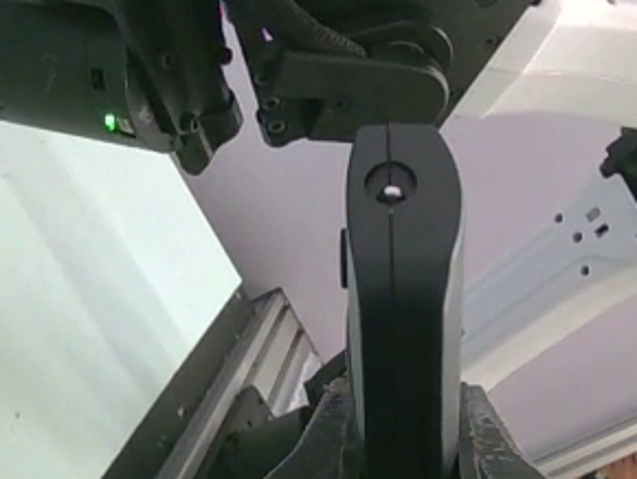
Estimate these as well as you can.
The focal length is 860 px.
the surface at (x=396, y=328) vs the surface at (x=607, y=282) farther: The surface at (x=607, y=282)
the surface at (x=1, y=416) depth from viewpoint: 16 inches
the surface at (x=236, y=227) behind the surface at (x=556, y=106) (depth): 23 inches
